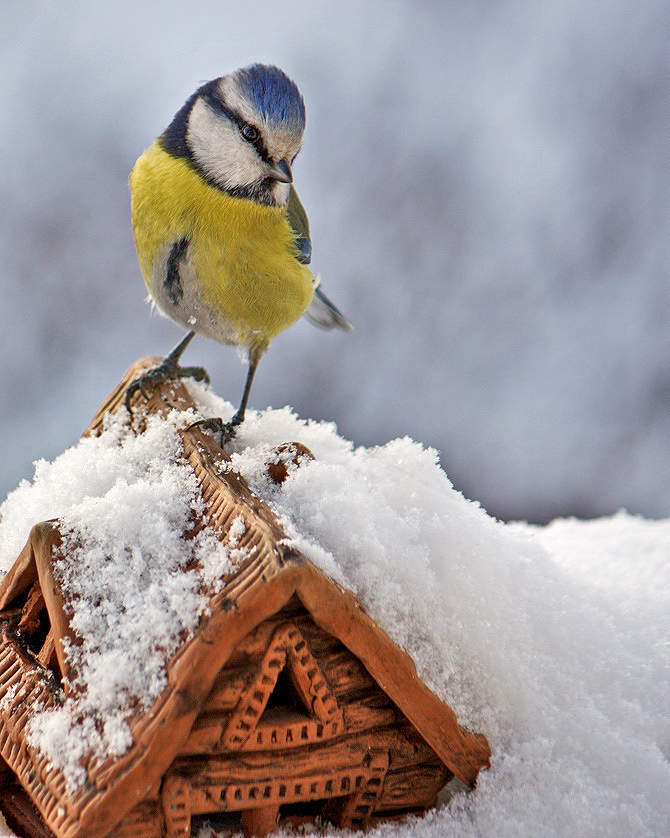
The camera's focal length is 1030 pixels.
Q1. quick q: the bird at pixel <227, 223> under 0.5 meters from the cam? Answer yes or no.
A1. Yes.

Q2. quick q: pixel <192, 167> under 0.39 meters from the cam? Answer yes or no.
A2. Yes.

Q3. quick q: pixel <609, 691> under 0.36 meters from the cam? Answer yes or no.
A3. Yes.

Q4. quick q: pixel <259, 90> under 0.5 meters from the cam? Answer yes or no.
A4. Yes.

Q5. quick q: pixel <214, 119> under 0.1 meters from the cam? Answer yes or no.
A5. No.

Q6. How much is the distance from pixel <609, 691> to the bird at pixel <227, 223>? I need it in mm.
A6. Around 125 millimeters.

